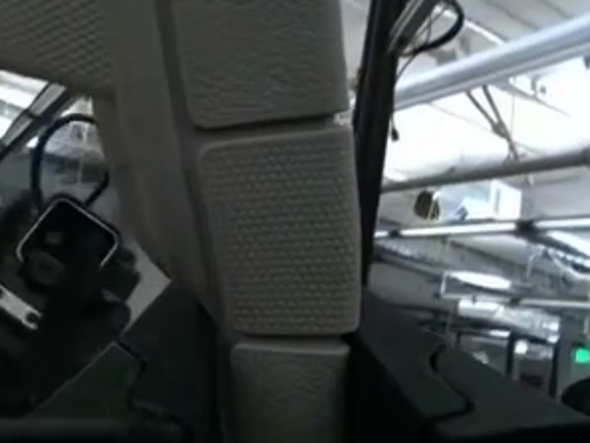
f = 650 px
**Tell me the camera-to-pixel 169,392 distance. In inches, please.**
2.5 inches

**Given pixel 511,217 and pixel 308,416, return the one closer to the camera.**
pixel 308,416

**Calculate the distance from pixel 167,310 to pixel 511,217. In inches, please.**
194.1 inches

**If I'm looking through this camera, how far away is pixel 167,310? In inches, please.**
3.3 inches

